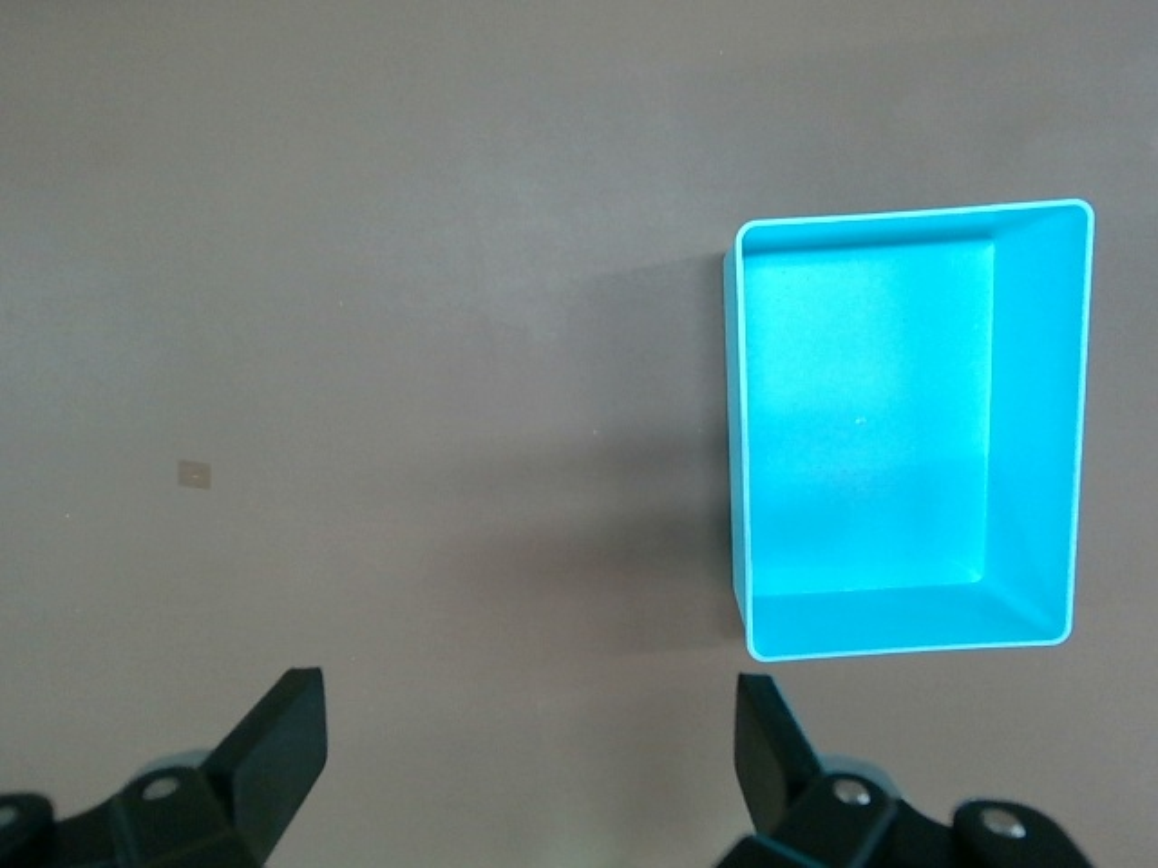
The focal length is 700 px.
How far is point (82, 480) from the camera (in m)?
0.610
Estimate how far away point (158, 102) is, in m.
0.556
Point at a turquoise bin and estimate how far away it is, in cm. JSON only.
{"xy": [907, 348], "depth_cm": 56.5}
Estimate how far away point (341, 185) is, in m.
0.562
